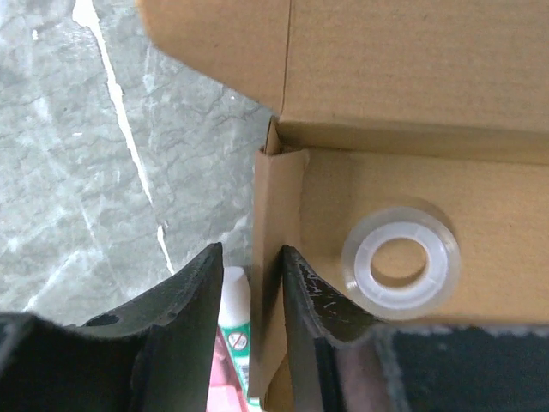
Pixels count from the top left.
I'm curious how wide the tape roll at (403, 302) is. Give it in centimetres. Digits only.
5.0
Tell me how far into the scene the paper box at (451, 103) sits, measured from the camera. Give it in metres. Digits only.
0.104
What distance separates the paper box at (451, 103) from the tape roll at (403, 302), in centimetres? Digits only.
9.6
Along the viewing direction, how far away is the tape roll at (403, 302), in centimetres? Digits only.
16.7
